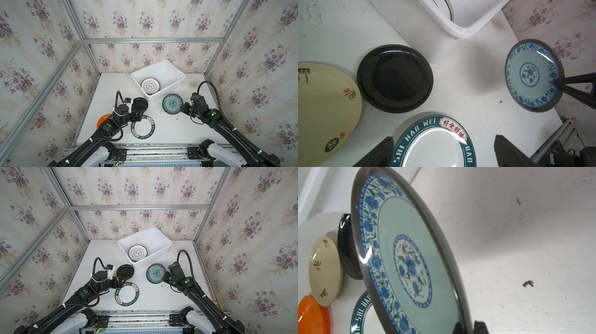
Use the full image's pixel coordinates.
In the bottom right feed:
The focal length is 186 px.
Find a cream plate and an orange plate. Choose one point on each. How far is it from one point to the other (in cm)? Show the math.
Cream plate: at (326, 268), depth: about 45.7 cm
Orange plate: at (312, 329), depth: about 46.9 cm
Gap in the image plane: about 15.6 cm
Depth gap = 46.9 - 45.7 = 1.2 cm
Total distance = sqrt(gap in the image plane^2 + depth gap^2) = sqrt(15.6^2 + 1.2^2) = 15.6 cm
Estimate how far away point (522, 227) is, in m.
0.23
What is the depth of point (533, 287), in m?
0.22
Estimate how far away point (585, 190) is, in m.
0.20
